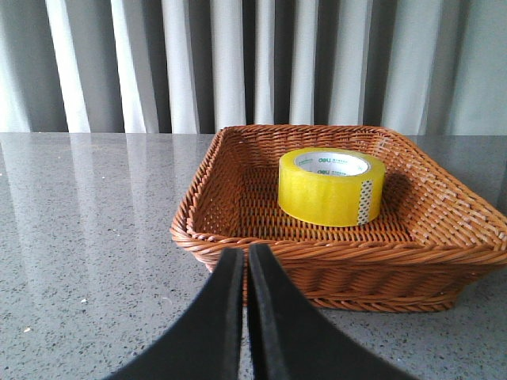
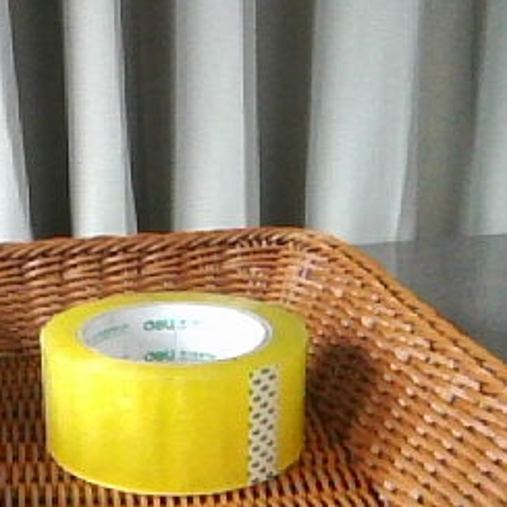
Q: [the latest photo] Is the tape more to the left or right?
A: left
